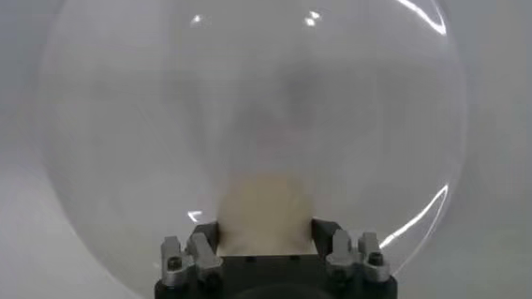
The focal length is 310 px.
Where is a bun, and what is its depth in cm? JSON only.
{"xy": [264, 214], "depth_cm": 22.8}
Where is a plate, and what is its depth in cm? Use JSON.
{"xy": [425, 22], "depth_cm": 25.4}
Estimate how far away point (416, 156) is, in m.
0.259
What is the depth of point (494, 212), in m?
0.270
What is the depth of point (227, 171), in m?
0.253
